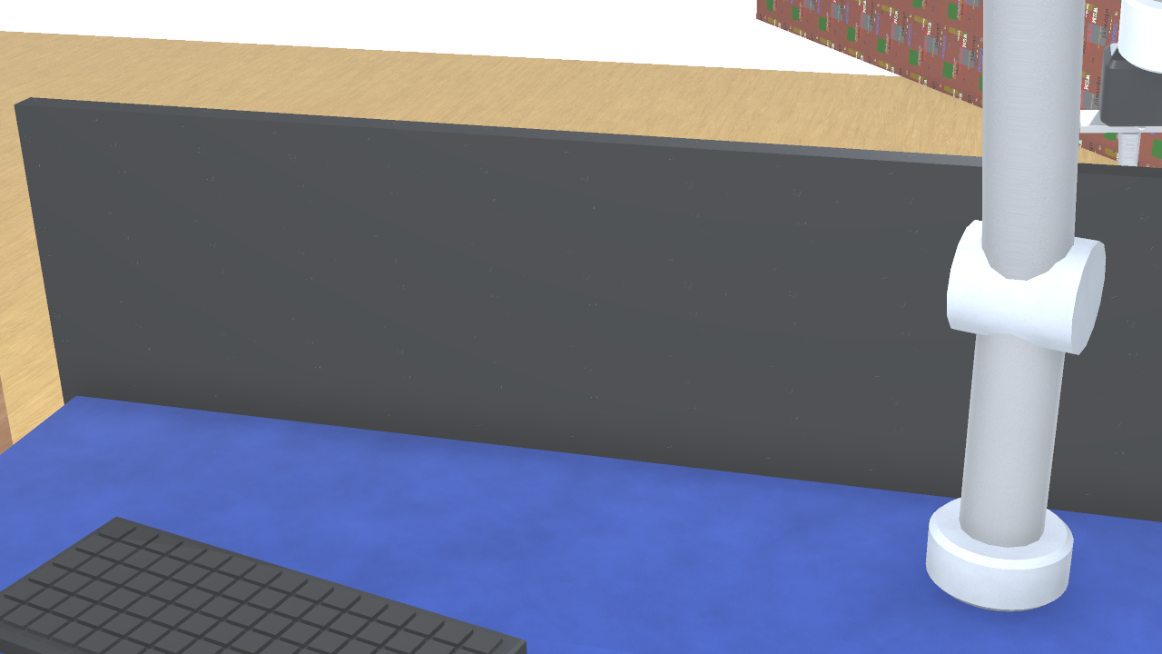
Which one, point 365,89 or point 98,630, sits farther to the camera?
point 365,89

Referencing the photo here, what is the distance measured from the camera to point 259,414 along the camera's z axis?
1142 millimetres

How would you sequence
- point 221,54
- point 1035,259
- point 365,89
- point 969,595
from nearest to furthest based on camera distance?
point 1035,259, point 969,595, point 365,89, point 221,54

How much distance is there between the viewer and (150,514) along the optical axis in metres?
1.016

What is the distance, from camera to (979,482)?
89.0cm

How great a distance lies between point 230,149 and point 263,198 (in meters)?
0.040

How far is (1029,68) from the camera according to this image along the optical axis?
75.4cm

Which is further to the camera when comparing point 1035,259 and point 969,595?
point 969,595

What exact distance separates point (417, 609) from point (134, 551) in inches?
7.44

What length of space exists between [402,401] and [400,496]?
9.4 centimetres

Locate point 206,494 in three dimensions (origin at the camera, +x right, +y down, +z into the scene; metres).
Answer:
(-0.250, 0.112, 1.038)

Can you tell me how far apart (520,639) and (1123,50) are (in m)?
0.568

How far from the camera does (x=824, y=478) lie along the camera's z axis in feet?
3.403

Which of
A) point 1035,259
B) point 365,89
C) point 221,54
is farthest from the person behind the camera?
point 221,54

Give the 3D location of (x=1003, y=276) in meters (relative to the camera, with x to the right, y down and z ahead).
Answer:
(0.226, -0.027, 0.832)

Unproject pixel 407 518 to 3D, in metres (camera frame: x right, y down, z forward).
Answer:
(-0.113, 0.124, 1.006)

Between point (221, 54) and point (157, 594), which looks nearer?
point (157, 594)

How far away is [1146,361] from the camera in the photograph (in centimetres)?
94.7

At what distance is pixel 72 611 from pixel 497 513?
0.884 ft

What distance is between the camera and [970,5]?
452.9 cm

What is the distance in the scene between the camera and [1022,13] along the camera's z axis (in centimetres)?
73.9

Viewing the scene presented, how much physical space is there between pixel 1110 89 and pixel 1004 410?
0.314 m

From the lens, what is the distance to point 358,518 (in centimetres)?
100.7
